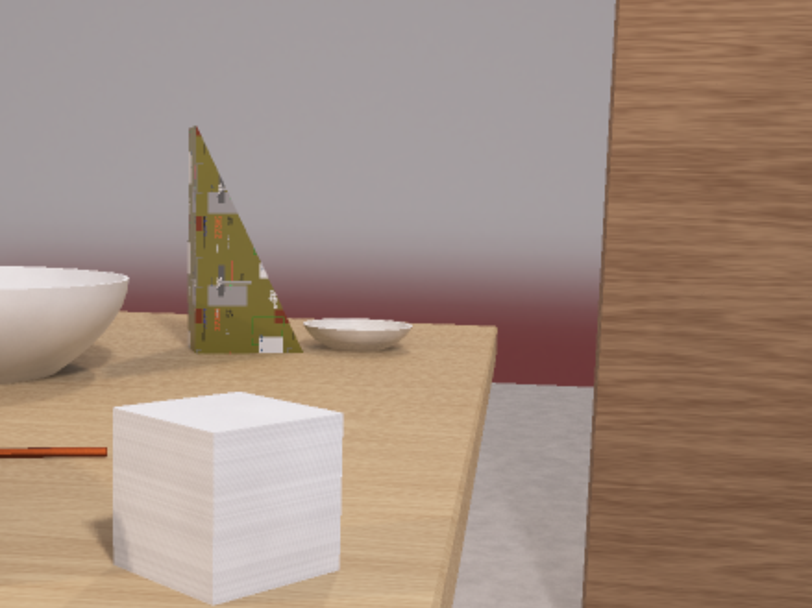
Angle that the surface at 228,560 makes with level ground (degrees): 90
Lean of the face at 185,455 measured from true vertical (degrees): 0
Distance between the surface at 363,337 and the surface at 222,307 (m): 0.099
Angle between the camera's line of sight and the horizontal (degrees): 5
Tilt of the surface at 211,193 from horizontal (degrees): 90
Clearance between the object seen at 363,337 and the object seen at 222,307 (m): 0.012
